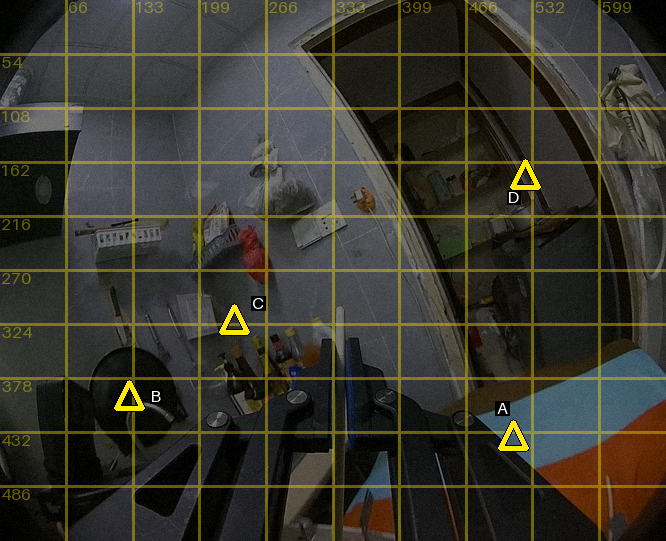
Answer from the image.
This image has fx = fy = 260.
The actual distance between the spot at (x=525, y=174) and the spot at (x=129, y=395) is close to 2325 mm.
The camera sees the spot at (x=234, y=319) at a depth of 989 mm.
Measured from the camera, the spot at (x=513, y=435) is 261 mm away.
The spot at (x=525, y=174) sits 1303 mm from the camera.
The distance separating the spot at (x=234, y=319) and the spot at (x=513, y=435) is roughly 996 mm.
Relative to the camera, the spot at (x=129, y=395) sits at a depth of 487 mm.
